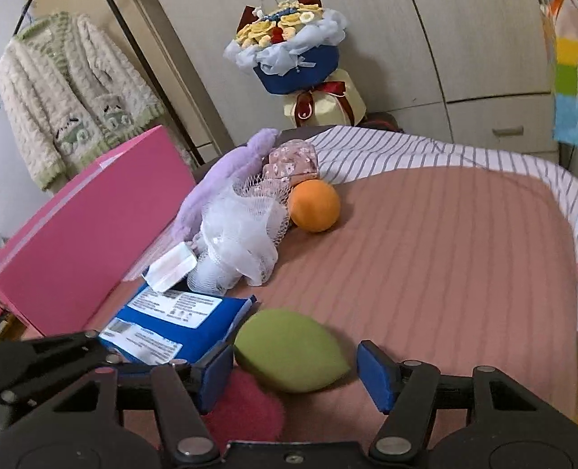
- distant one of the bouquet near x=289, y=41, the pink box near x=81, y=225: The bouquet.
- distance to the floral cloth near x=293, y=161 minus distance to the blue wipes packet near x=172, y=323: 4 cm.
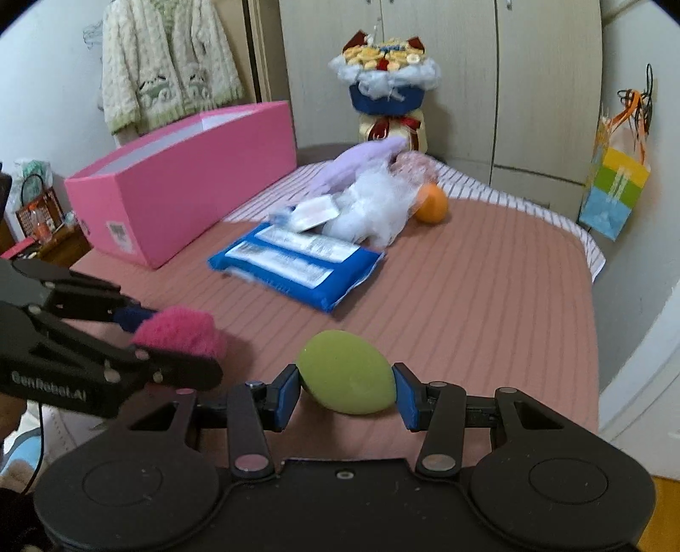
- distant one of the spot at pixel x=245, y=255, the green foam sponge near x=347, y=374: The spot at pixel x=245, y=255.
